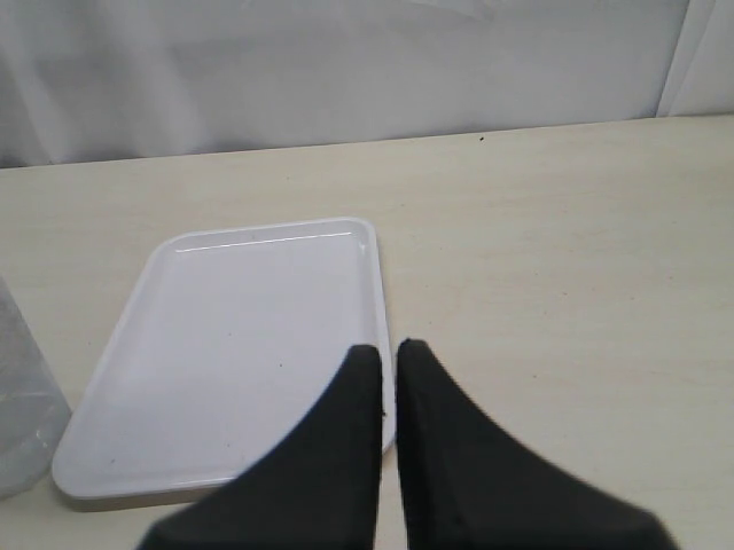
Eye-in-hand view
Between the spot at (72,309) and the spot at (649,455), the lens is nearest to the spot at (649,455).
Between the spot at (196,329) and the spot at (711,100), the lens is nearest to the spot at (196,329).
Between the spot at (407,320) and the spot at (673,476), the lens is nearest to the spot at (673,476).
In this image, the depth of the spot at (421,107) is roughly 653 millimeters.
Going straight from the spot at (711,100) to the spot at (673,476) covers 487 millimeters.
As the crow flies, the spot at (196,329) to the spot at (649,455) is 307 millimeters.
